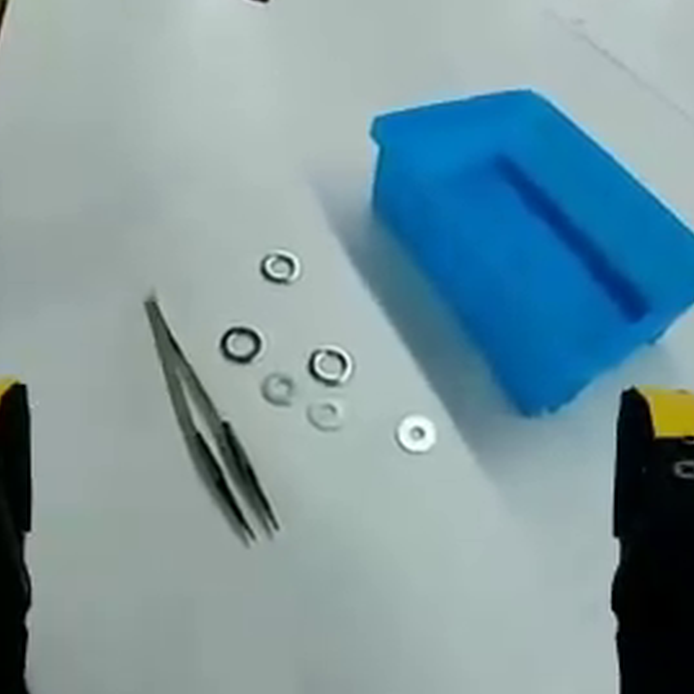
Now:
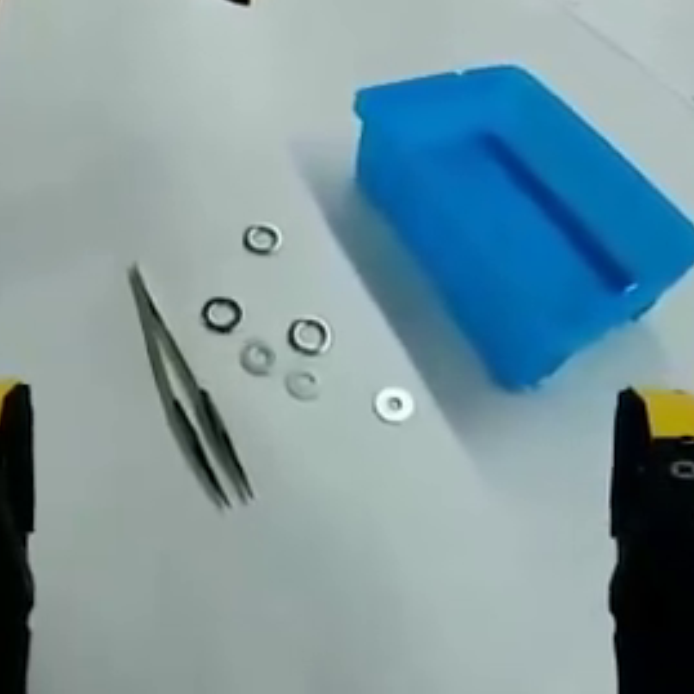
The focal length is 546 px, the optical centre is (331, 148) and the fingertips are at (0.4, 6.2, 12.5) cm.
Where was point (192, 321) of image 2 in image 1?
[211, 352]
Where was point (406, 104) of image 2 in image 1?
[422, 130]
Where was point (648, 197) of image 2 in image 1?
[662, 220]
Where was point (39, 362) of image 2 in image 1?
[51, 388]
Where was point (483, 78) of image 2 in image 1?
[498, 103]
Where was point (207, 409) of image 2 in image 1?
[229, 442]
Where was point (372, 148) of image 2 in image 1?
[389, 174]
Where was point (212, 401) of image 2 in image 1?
[234, 433]
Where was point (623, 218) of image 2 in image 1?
[637, 241]
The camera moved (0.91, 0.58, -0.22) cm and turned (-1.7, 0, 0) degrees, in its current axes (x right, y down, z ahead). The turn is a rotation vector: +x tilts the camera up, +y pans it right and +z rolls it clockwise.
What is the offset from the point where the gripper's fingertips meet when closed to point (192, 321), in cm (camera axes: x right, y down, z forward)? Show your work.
Same point in image 1: (211, 352)
Lens distortion: large, but it has little effect on this depth
With the camera's turn undone = (211, 352) rotated by (1.7, 0, 0) degrees = (212, 334)
Parallax in x = 212 - 192 = 20 px
Pixels from centre = 212 - 331 = -119 px
Depth = (focal length * move right - pixels from centre * move ahead) / parallax = (546 * 0.91 - (-119) * (-0.22)) / 20 = (496.86 - 26.18) / 20 = 470.68 / 20 = 23.5 cm
Right of the camera ≈ -6.4 cm
Down from the camera ≈ 8.0 cm
From the fingertips = (right, down, depth) - fingertips = (-6.4, 8.0, 23.5) - (0.4, 6.2, 12.5) = (-6.8, 1.8, 11.0) cm
Between the fingers? no
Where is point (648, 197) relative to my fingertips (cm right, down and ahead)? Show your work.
Same point in image 1: (662, 220)
Lens distortion: too large to triangulate
Estimated depth ≈ 25.2 cm
Right of the camera ≈ 16.7 cm
Down from the camera ≈ 2.6 cm
From the fingertips = (right, down, depth) - fingertips = (16.7, 2.6, 25.2) - (0.4, 6.2, 12.5) = (16.3, -3.6, 12.7) cm
Between the fingers? no
